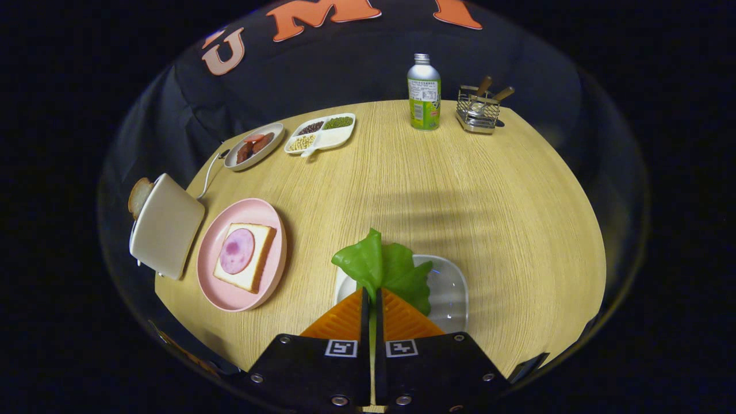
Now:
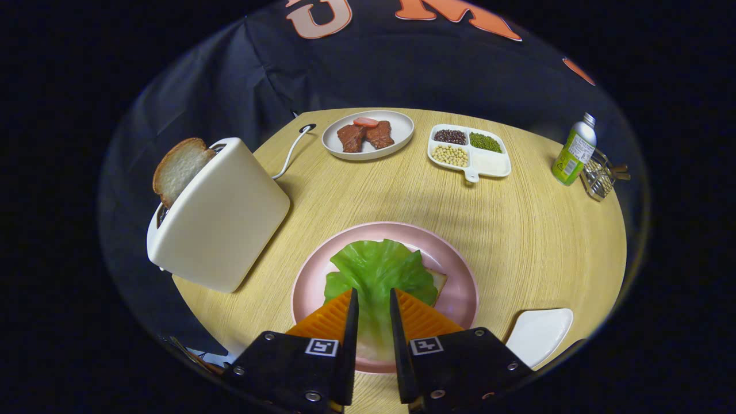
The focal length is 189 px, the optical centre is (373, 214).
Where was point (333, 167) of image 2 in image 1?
[232, 178]
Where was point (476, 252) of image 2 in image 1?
[304, 208]
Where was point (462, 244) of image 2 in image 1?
[293, 205]
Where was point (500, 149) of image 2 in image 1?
[350, 123]
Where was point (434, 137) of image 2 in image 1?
[298, 133]
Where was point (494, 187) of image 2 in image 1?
[334, 155]
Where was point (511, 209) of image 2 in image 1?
[344, 167]
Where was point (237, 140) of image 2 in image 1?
[164, 174]
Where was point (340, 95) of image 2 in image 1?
[251, 117]
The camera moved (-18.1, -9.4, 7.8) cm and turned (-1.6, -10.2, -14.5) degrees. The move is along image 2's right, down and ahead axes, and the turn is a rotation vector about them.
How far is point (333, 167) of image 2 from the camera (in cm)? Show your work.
Same point in image 1: (232, 178)
Lens distortion: too large to triangulate
Depth by eye ≈ 36.6 cm
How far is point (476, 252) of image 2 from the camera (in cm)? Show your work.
Same point in image 1: (304, 208)
Lens distortion: too large to triangulate
Depth by eye ≈ 21.2 cm
